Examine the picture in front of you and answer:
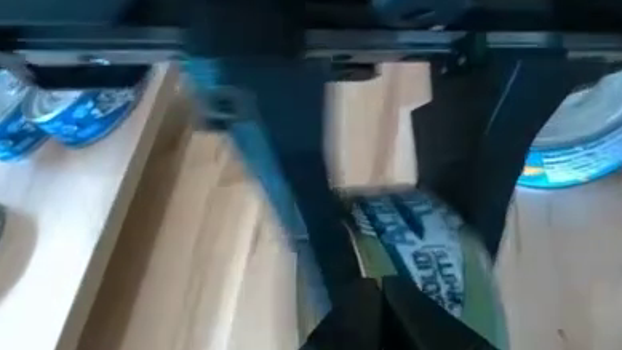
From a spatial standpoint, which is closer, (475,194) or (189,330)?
(475,194)

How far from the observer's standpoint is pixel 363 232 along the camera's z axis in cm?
12.2

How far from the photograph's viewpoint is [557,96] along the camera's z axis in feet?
0.421

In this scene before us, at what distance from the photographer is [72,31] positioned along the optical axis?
0.100m

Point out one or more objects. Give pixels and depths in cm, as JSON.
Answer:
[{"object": "tin", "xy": [442, 266], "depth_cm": 11.5}]

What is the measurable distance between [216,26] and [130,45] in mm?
19

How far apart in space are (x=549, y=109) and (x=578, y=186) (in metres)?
0.109

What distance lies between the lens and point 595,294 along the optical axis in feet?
0.629

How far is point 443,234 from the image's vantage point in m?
0.122

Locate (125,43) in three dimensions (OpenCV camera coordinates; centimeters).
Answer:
(-3.8, -2.7, 11.0)

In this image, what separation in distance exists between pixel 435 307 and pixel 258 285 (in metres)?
0.204

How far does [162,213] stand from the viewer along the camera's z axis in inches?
14.19

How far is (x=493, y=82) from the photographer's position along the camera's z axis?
130mm

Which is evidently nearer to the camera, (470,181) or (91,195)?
(470,181)

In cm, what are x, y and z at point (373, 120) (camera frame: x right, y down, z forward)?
(3.7, -3.2, 30.9)

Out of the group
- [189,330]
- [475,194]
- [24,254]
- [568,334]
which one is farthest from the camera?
[24,254]

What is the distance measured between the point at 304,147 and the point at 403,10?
0.037 m

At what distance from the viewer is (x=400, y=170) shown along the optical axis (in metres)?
0.277
